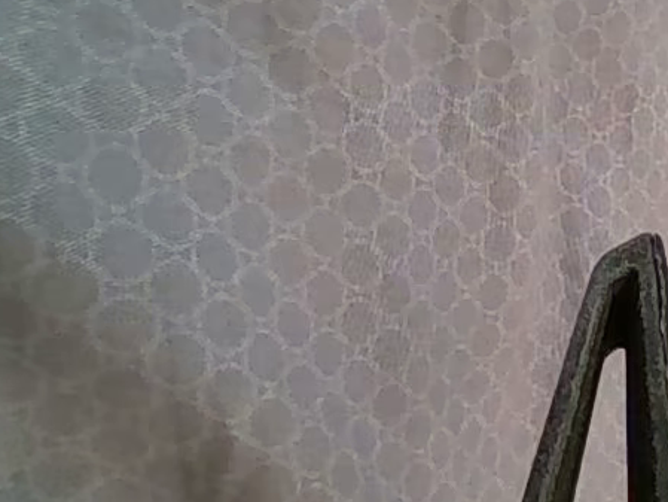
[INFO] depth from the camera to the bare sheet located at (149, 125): 136 mm
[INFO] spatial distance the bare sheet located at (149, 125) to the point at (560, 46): 83 mm
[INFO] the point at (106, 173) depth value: 134 mm
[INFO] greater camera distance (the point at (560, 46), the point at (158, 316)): the point at (560, 46)
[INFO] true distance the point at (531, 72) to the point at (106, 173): 82 mm
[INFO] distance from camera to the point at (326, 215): 154 mm
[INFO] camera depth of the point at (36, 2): 128 mm
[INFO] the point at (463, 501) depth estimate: 179 mm
